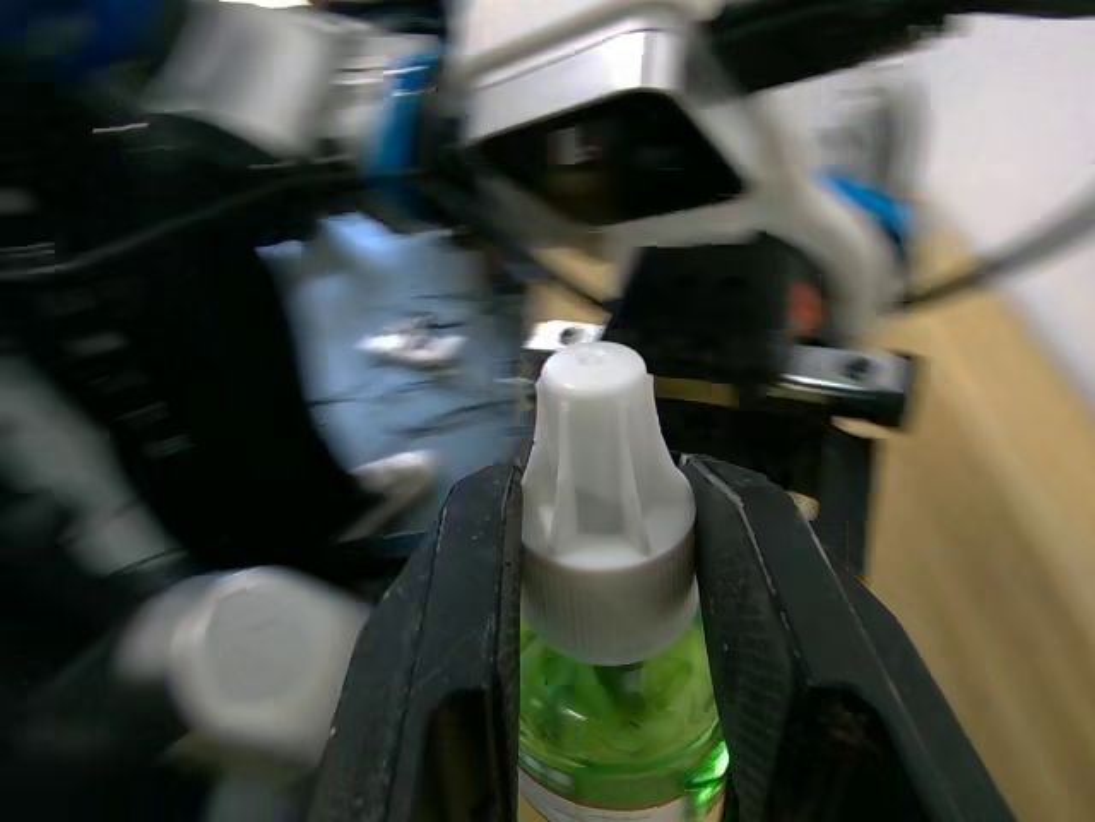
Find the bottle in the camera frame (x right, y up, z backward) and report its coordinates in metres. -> (0.011, -0.048, -0.098)
